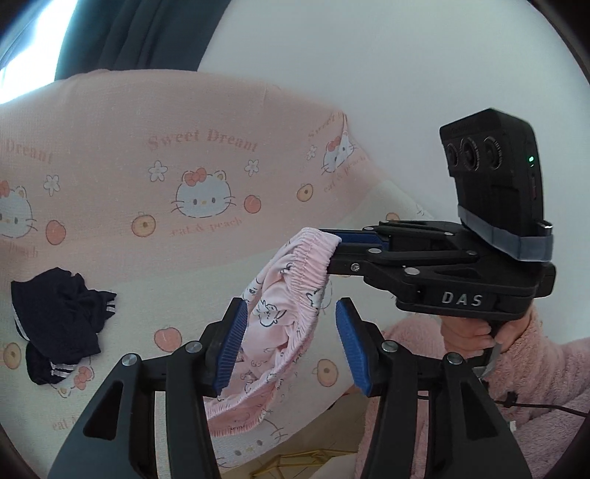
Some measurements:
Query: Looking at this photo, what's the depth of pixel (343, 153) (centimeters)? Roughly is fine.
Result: Approx. 82 cm.
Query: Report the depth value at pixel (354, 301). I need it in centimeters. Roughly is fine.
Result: Approx. 61 cm.
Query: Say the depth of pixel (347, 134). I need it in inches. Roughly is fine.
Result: Approx. 33 in.
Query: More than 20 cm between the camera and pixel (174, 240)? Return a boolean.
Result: True
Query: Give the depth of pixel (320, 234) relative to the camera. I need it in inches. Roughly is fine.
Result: Approx. 5 in.
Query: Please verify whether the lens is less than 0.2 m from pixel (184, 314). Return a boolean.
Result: False
